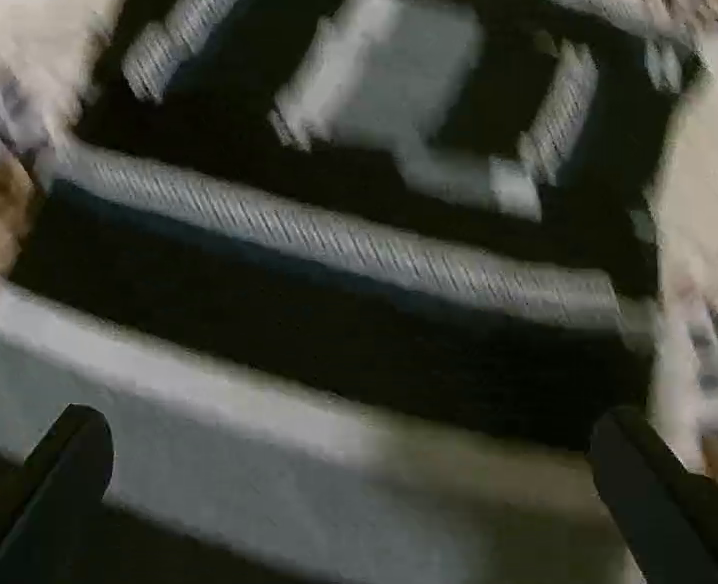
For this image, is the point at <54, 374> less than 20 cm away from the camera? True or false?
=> false
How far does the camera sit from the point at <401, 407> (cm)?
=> I'd estimate 34.2 cm.
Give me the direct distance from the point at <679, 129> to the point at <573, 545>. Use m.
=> I'd say 0.306 m.
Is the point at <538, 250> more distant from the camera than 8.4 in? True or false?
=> true
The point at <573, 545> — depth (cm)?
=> It's roughly 31.8 cm from the lens.
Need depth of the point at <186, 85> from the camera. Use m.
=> It's about 0.404 m away.
